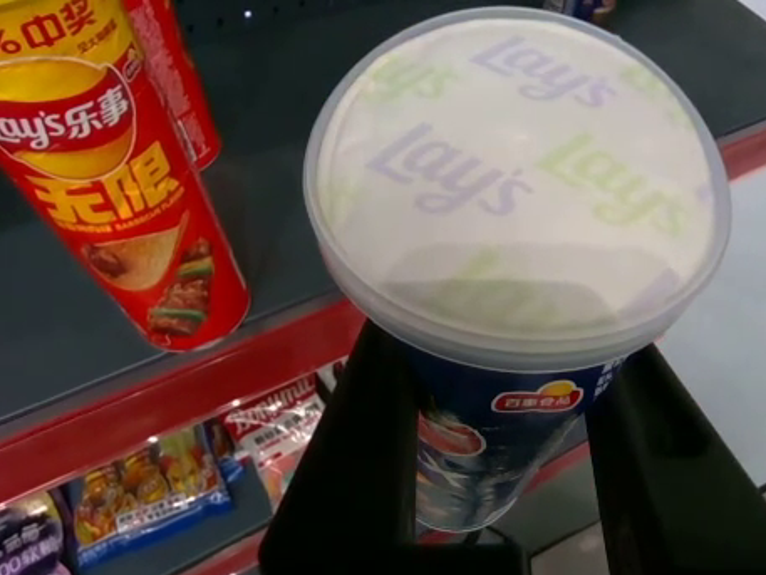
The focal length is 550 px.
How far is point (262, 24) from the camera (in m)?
0.481
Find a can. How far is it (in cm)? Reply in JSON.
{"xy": [32, 66], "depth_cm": 16.1}
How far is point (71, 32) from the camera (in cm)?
16.1
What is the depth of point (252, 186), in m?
0.380
